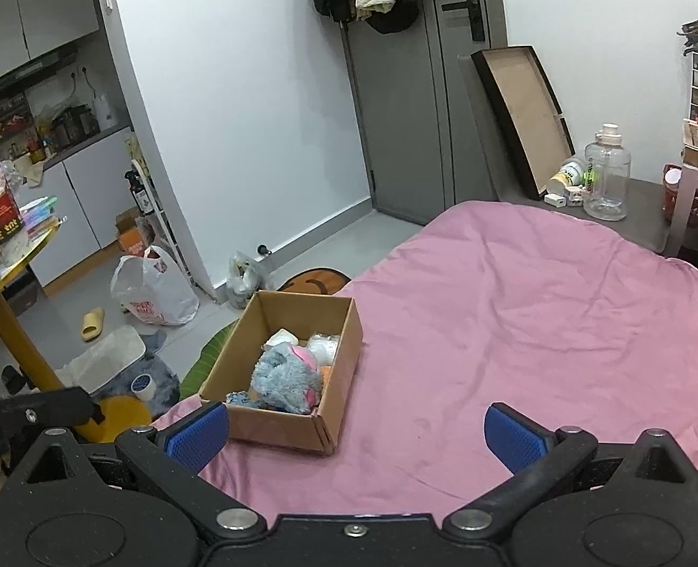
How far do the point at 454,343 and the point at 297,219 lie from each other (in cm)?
129.8

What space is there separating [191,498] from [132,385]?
1.39 metres

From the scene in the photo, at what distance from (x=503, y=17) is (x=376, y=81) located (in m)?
0.68

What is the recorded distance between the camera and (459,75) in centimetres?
127.2

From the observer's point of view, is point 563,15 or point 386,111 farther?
point 386,111

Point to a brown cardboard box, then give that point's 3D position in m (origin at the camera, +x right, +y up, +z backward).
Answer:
(340, 361), at (-0.010, -0.096, -0.483)

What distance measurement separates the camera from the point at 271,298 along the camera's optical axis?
1.916 feet

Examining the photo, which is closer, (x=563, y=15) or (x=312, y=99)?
(x=563, y=15)

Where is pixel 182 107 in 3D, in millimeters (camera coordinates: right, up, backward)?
(-587, 631, -1223)

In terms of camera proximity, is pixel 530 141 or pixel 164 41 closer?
pixel 530 141

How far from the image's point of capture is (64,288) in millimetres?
2081

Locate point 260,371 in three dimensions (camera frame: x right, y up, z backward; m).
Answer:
(-0.112, -0.110, -0.488)

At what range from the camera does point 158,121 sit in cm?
118.6

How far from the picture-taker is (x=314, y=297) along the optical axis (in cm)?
56.5

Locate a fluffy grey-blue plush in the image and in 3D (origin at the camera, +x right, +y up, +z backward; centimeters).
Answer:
(285, 377), at (-7.6, -11.2, -46.3)

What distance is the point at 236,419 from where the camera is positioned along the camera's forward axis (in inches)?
17.40

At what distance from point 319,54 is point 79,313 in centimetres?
176.1

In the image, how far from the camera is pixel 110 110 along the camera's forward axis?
2117 millimetres

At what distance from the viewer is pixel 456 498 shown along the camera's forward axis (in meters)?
0.37
